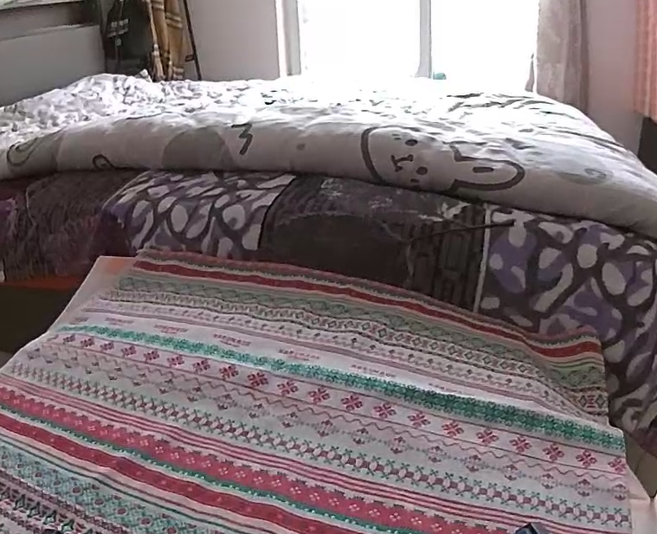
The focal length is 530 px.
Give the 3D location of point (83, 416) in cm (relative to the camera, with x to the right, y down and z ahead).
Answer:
(-21.4, 12.3, 41.6)

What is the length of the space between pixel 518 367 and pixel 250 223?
0.366 meters

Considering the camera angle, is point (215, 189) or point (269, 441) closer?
point (269, 441)

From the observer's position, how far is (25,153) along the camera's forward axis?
3.045 feet

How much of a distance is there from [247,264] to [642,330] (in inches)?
18.48

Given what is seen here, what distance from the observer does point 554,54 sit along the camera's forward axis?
2103 mm

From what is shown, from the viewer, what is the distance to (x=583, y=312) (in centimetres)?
54.1

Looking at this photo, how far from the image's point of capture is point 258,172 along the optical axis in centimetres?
77.3

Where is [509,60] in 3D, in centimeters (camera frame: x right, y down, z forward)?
(87.7, -105.0, 238.6)

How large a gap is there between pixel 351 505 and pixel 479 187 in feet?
1.436

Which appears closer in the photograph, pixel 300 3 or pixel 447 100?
pixel 447 100

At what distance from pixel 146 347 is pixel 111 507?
195 millimetres

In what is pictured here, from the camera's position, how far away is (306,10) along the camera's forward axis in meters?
2.587

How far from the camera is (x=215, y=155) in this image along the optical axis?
0.775m

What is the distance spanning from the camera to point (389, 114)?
0.818 meters

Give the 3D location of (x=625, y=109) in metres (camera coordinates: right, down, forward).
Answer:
(1.387, -0.817, 2.180)

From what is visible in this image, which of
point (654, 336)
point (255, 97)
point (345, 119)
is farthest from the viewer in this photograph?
point (255, 97)

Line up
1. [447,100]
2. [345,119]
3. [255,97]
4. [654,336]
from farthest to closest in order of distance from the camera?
[255,97] → [447,100] → [345,119] → [654,336]

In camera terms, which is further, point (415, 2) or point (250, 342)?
point (415, 2)

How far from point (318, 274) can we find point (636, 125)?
226.5 centimetres

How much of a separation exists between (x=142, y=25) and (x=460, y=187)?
2248 millimetres

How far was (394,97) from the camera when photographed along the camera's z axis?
1.341m

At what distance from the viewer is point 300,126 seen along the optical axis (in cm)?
74.9
